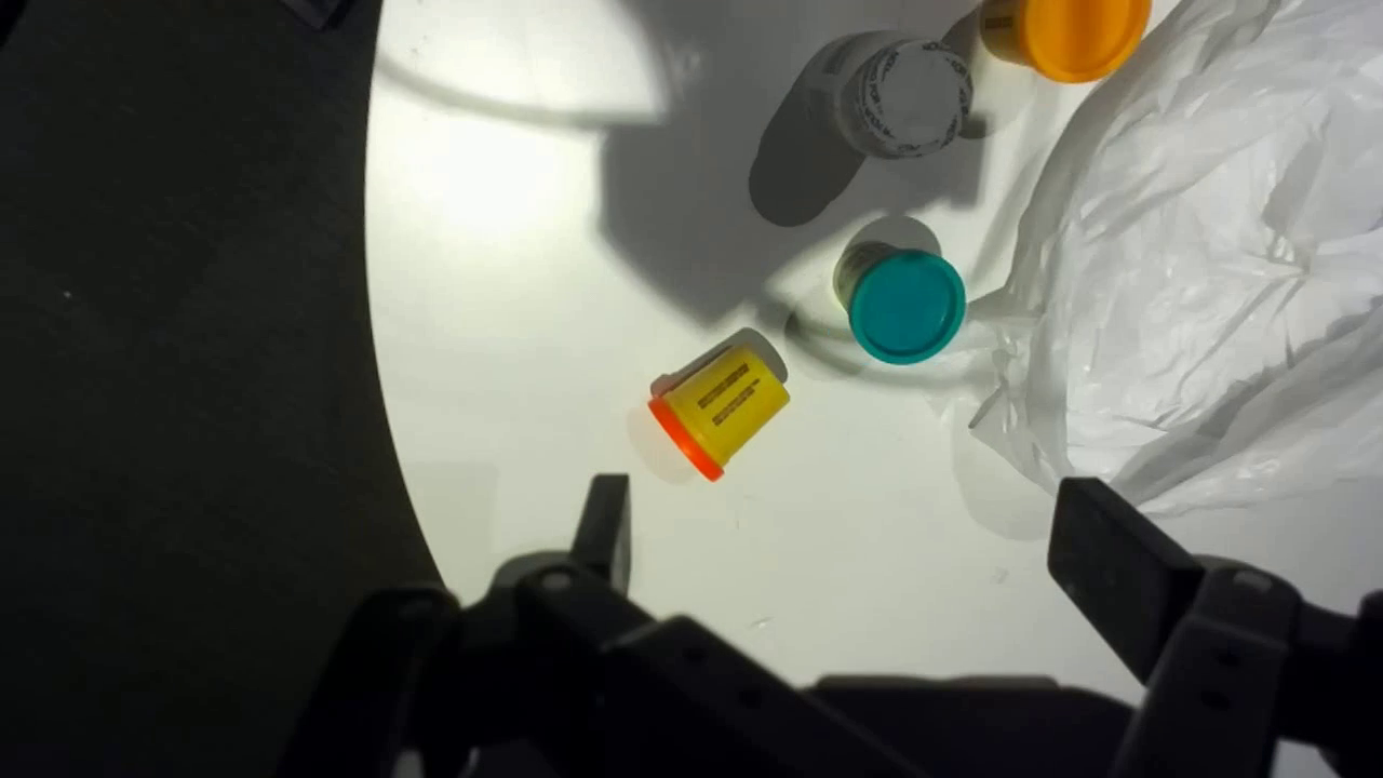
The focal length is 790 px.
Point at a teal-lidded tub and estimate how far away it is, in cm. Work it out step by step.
Location: (903, 303)
Opposite edges: (886, 362), (908, 248)
Span in pixels = sqrt((908 - 886)^2 + (362 - 248)^2) = 116 px
Real span: about 5.1 cm
Depth = focal length * real span / span in pixels = 790 * 5.1 / 116 = 34.7 cm
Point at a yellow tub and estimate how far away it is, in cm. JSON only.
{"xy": [726, 404], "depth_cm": 36.2}
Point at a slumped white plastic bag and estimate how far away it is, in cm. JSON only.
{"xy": [1221, 270], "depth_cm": 39.7}
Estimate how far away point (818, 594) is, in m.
0.473
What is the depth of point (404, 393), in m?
0.394
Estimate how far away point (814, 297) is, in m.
0.399
